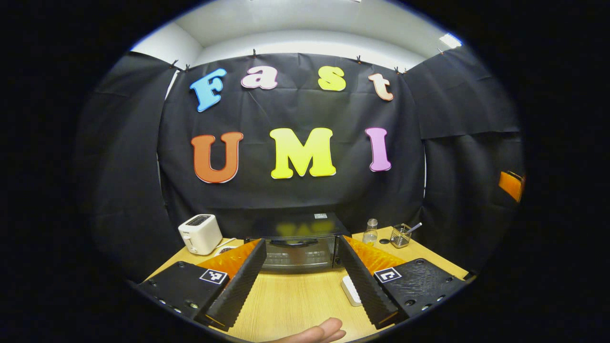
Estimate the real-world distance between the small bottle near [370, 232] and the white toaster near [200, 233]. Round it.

0.64 m

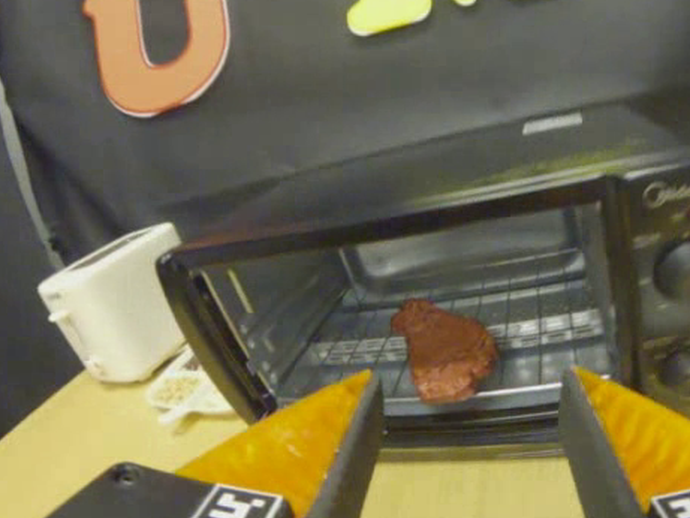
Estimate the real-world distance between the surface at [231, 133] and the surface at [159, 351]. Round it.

0.37 m

